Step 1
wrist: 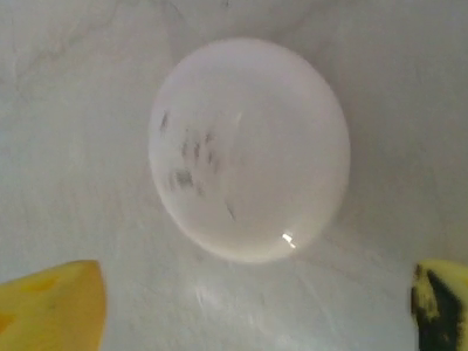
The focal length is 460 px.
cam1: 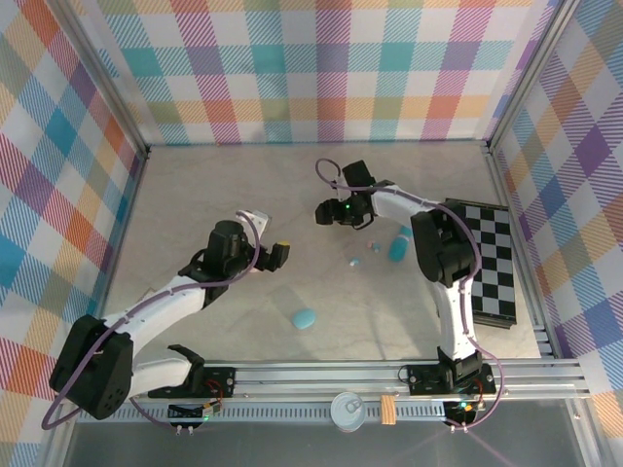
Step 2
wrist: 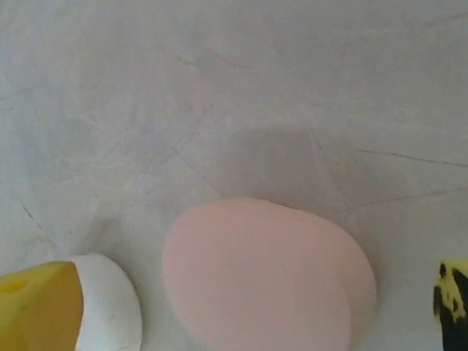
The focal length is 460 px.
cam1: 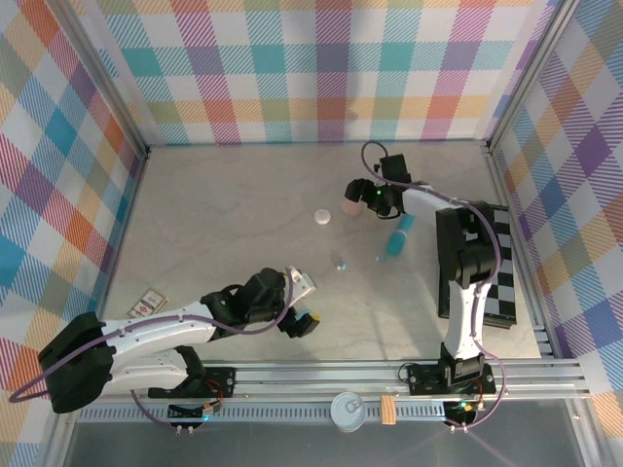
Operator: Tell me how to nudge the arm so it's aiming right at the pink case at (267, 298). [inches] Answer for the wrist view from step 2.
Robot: 0.1 inches to the right, 0.8 inches down
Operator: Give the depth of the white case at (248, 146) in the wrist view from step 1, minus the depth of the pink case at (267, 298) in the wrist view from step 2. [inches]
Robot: -0.8 inches
